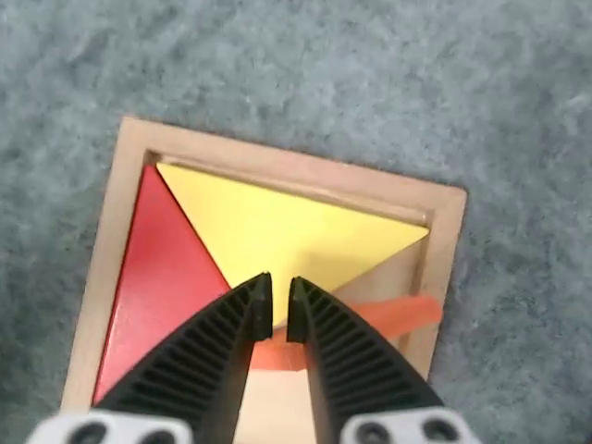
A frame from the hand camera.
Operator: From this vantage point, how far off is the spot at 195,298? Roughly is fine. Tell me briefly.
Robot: About 146 millimetres from the camera.
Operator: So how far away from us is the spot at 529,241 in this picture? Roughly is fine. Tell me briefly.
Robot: 157 millimetres.
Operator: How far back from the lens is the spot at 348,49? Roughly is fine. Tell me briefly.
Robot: About 157 millimetres from the camera.
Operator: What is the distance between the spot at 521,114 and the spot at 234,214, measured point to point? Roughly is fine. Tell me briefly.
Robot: Just about 112 millimetres.
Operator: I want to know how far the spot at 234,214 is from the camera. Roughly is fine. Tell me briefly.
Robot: 147 millimetres, roughly.
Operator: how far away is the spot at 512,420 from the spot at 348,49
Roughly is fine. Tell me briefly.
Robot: The distance is about 152 millimetres.
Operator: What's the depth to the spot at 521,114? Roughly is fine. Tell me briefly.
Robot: Looks like 157 millimetres.
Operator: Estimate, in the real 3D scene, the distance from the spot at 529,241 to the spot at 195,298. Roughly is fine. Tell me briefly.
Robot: Looks like 124 millimetres.
